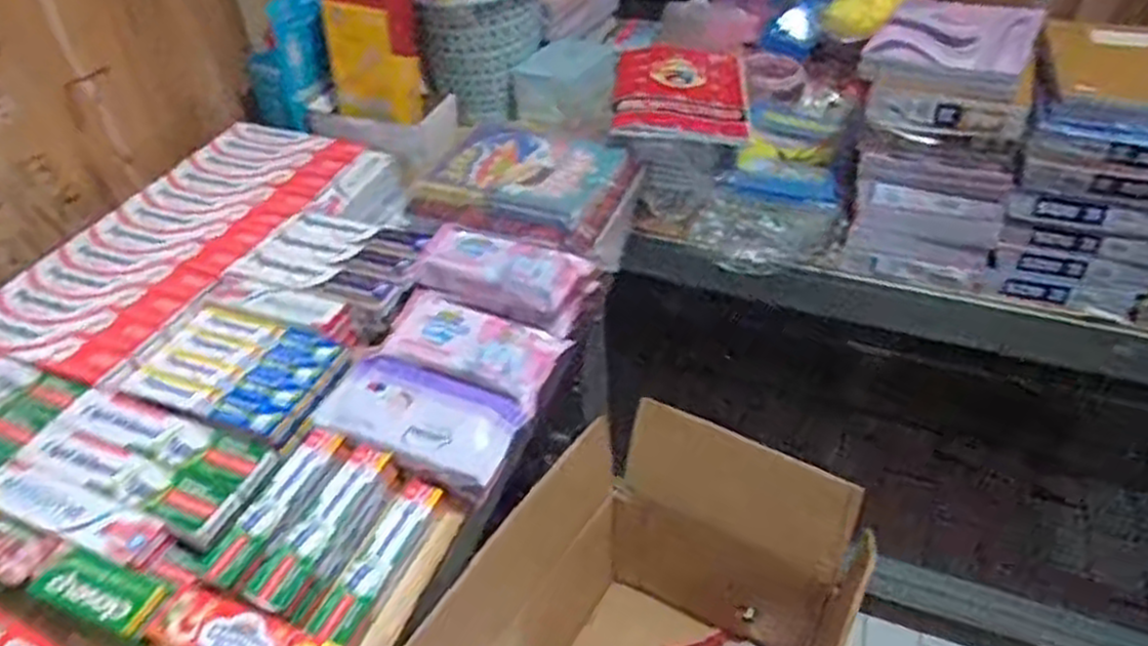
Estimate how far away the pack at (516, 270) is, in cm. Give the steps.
Edges: (421, 253), (577, 296)
Actual size: about 17.9 cm
Size in the image = sqrt((577 - 421)^2 + (296 - 253)^2) = 162 px
Focal length: about 800 px
Depth = focal length * actual size / size in the image = 800 * 17.9 / 162 = 88.4 cm
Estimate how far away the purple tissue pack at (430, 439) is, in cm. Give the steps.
Edges: (343, 377), (506, 458)
Actual size: about 17.5 cm
Size in the image = sqrt((506 - 343)^2 + (458 - 377)^2) = 182 px
Depth = focal length * actual size / size in the image = 800 * 17.5 / 182 = 76.9 cm
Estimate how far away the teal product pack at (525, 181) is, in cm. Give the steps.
Edges: (434, 166), (618, 209)
Actual size: about 23.3 cm
Size in the image = sqrt((618 - 434)^2 + (209 - 166)^2) = 189 px
Depth = focal length * actual size / size in the image = 800 * 23.3 / 189 = 98.6 cm
